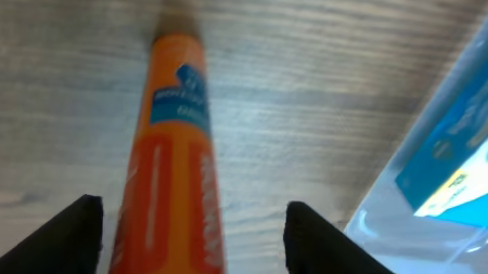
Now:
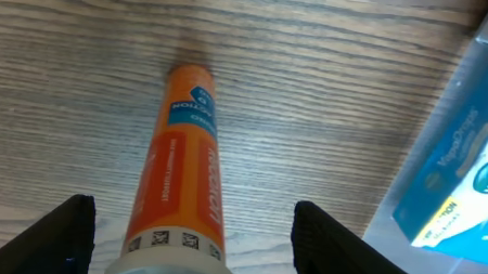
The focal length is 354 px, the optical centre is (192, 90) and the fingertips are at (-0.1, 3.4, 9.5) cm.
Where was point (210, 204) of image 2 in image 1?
[206, 241]
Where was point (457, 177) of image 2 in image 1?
[469, 147]
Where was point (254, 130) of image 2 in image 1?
[250, 102]
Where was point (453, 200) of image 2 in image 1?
[463, 172]
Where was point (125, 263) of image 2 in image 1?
out of view
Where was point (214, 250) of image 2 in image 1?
out of view
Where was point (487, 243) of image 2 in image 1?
out of view
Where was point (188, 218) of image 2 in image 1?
[179, 272]
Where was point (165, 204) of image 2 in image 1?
[149, 253]
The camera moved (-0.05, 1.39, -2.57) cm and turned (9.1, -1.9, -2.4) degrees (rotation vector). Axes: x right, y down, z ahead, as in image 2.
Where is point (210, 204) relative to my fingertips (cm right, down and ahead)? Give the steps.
Same point in image 1: (206, 241)
Lens distortion: small
Corrected for the turn = (206, 241) rotated by (-9.1, 1.9, 2.4) degrees = (211, 314)
Parallax in y = 314 - 204 = 110 px
Pixels from centre = 314 - 90 = 224 px
Depth = (focal length * move down - pixels from centre * move ahead) / parallax = (354 * 1.39 - 224 * (-2.57)) / 110 = (492.06 - (-575.68)) / 110 = 1067.74 / 110 = 9.7 cm
Right of the camera = (x - centre x) * depth / focal length = (210 - 192) * 9.7 / 354 = 0.5 cm
Down from the camera = (y - centre y) * depth / focal length = (204 - 90) * 9.7 / 354 = 3.1 cm
Offset = (right, down, depth) - fingertips = (0.5, 3.1, 9.7) - (-0.1, 3.4, 9.5) = (0.6, -0.3, 0.2) cm
Would closing now pinch that exact spot? yes
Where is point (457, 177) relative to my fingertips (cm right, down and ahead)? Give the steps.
Same point in image 1: (469, 147)
Lens distortion: small
Corrected for the turn = (469, 147) rotated by (-9.1, 1.9, 2.4) degrees = (497, 222)
Parallax in y = 222 - 177 = 45 px
Pixels from centre = 222 - 90 = 132 px
Depth = (focal length * move down - pixels from centre * move ahead) / parallax = (354 * 1.39 - 132 * (-2.57)) / 45 = (492.06 - (-339.24)) / 45 = 831.3 / 45 = 18.5 cm
Right of the camera: about 14.1 cm
Down from the camera: about 4.6 cm
Offset = (right, down, depth) - fingertips = (14.1, 4.6, 18.5) - (-0.1, 3.4, 9.5) = (14.2, 1.2, 9.0) cm
Would closing now pinch that exact spot? no
